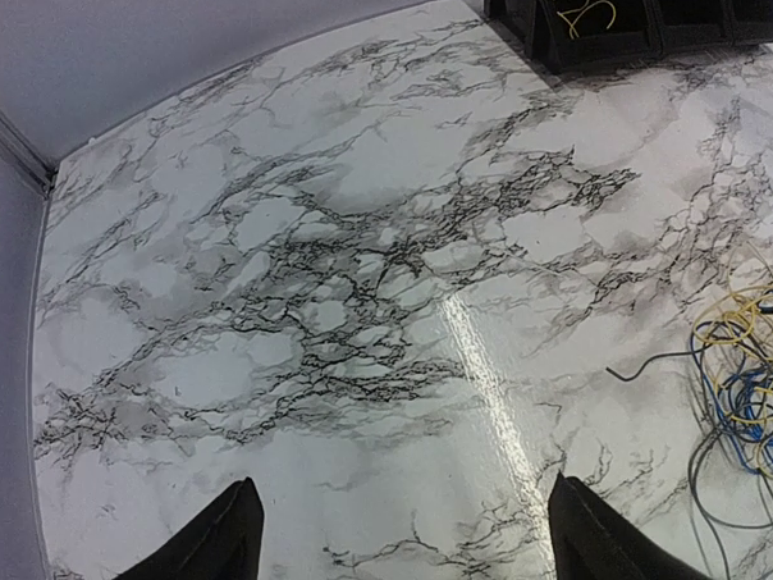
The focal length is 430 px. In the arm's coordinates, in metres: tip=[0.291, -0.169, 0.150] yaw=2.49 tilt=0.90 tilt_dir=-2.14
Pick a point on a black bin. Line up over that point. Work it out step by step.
Black bin: pixel (649, 23)
Where the gripper would land: (435, 492)
Gap right in the picture ≈ 0.227 m
Gap up in the picture ≈ 0.357 m
Picture right, in the arm's axes = (cos(yaw), sin(yaw)) = (cos(2.49), sin(2.49)) = (-0.795, 0.606)
Picture up, in the arm's axes = (-sin(yaw), cos(yaw)) = (-0.606, -0.795)
Move = gap right × picture right + gap up × picture up = 0.227 × (-0.795, 0.606) + 0.357 × (-0.606, -0.795) = (-0.397, -0.146) m
New position = tip + move = (0.291, -0.169) + (-0.397, -0.146) = (-0.106, -0.315) m
Distance to move = √((-0.397)² + (-0.146)²) = 0.423 m
Lined up before the move (within 0.02 m)? 0.423 ≥ 0.02, so no
